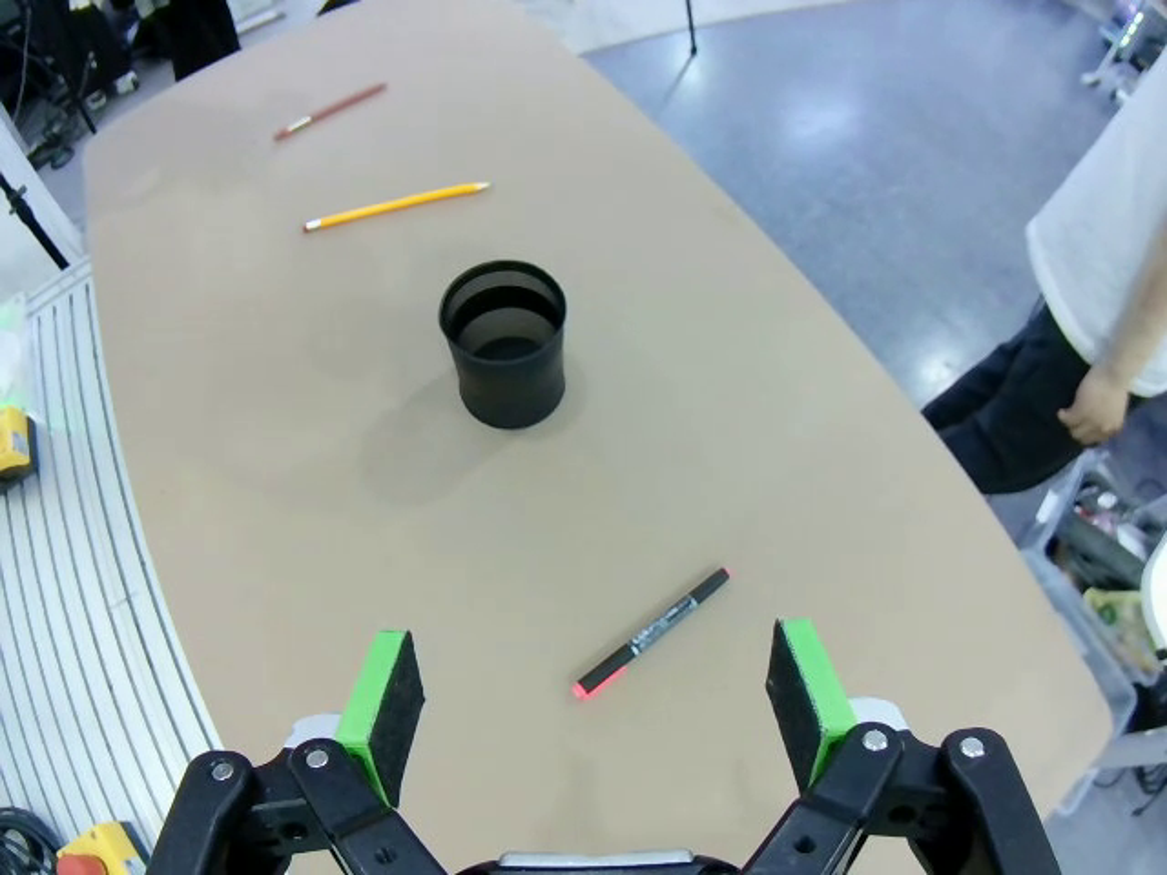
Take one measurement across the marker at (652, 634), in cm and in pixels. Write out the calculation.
Actual size ≈ 13.2 cm
Edges: (577, 695), (728, 574)
Size in the image = √((728 - 577)² + (695 - 574)²) = 193 px
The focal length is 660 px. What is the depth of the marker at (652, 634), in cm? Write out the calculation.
Depth = focal length × actual size / size in the image = 660 × 13.2 / 193 = 45.1 cm
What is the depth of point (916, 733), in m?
0.41
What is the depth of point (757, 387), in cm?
51.4
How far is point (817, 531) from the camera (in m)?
0.47
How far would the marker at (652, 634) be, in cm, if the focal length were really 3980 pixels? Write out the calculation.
Depth = focal length × actual size / size in the image = 3980 × 13.2 / 193 = 272.2 cm
